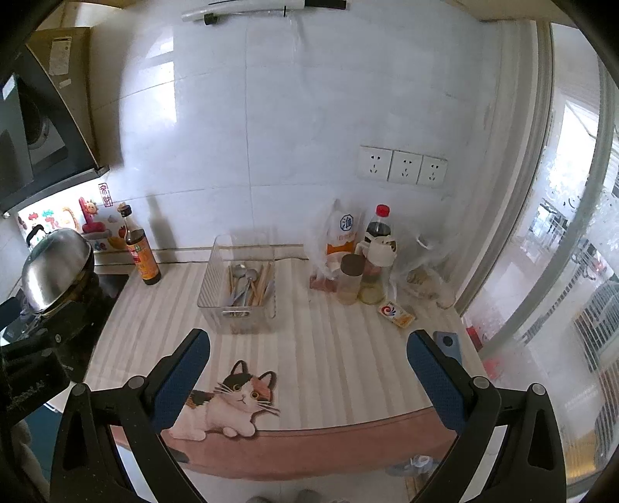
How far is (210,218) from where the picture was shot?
58.9 cm

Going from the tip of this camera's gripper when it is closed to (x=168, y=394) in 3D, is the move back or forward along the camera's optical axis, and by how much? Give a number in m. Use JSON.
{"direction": "back", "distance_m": 0.063}

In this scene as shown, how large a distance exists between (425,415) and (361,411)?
0.13m

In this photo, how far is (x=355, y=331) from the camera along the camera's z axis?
0.51 m

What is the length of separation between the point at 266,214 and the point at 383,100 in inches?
15.84

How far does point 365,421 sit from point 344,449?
0.07 meters

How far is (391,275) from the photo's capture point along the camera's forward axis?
576 mm

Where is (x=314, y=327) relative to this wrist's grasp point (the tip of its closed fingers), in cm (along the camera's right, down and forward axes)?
(1.5, 10.4, 38.2)

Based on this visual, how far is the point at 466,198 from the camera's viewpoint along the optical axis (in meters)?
0.53

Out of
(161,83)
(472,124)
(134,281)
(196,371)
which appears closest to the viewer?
(196,371)

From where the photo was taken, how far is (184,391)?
0.253ft

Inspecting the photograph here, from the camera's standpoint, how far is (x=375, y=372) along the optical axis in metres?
0.43

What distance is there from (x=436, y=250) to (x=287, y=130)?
1.487 feet

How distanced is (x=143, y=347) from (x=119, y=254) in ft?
1.28

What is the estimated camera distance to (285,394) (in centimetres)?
39.1

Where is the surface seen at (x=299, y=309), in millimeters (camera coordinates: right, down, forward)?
(-17, 108, 546)

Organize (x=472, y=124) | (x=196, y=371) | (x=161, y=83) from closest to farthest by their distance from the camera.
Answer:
(x=196, y=371) → (x=161, y=83) → (x=472, y=124)

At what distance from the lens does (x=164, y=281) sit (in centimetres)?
59.3

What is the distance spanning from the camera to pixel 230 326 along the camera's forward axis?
0.46 meters

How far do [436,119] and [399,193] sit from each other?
226 millimetres

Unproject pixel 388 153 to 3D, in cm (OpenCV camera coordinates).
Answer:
(19.3, -26.0, 50.0)

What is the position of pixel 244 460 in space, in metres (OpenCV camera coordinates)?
(-0.104, 0.327, 0.284)

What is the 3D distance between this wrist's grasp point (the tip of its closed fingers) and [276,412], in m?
0.33

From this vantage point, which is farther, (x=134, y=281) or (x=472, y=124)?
(x=134, y=281)

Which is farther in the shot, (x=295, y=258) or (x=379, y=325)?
(x=295, y=258)

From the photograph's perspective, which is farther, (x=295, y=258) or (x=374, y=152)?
(x=295, y=258)

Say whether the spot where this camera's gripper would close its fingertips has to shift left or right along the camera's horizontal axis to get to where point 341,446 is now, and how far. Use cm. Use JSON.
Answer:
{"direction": "right", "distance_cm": 5.8}
